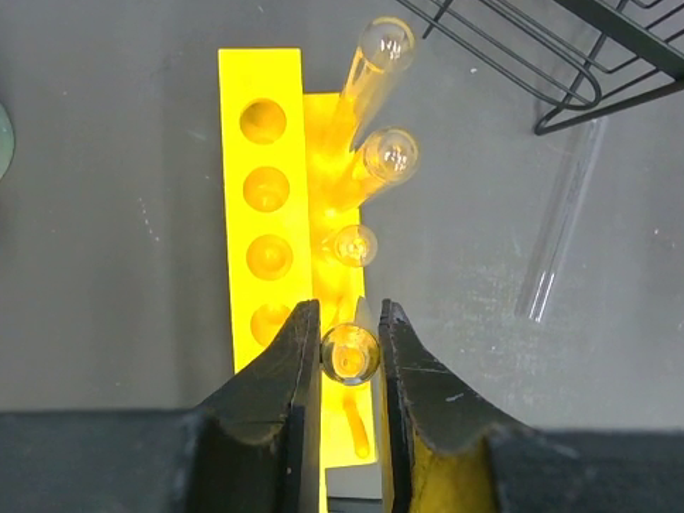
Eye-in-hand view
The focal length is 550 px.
The photo places the spot at x=136, y=3 at a depth of 338 mm.
The spot at x=252, y=168 sits 257 mm from the camera.
Checking the spot at x=606, y=21 against the spot at x=623, y=276, the one with less depth is the spot at x=606, y=21.
Ranking the spot at x=565, y=88 and the spot at x=259, y=202 by depth, the farther comes out as the spot at x=565, y=88.
From where the picture was taken, the spot at x=424, y=283 is about 359 mm away.
A string stretched from the spot at x=259, y=202 to the spot at x=136, y=3 would measure 176 mm.
